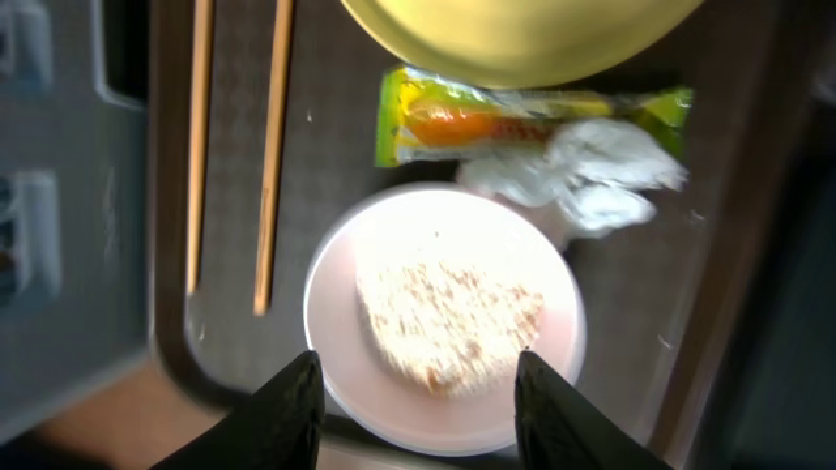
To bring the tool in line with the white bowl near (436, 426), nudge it right.
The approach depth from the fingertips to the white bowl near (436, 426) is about 2.9 in.
